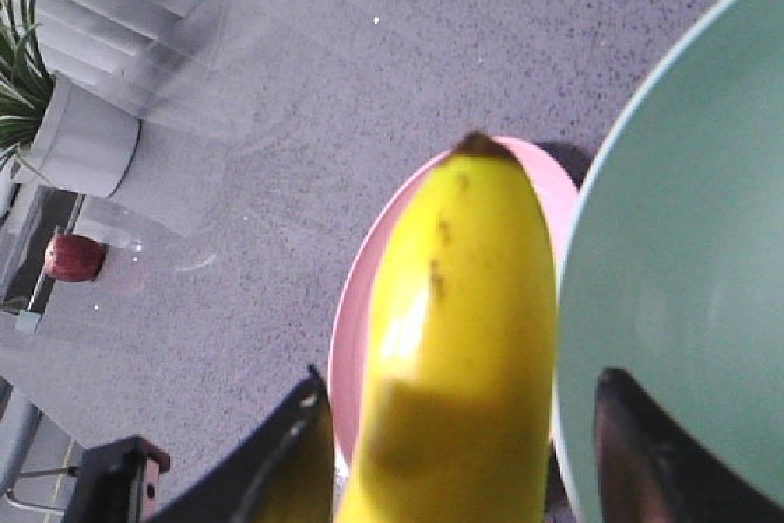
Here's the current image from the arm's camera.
Looking at the image, does the plate at (556, 193) sit to the right of the end effector?
Yes.

how much further forward from the fingertips to the plate at (556, 193)
Tell me briefly.
0.212 meters.

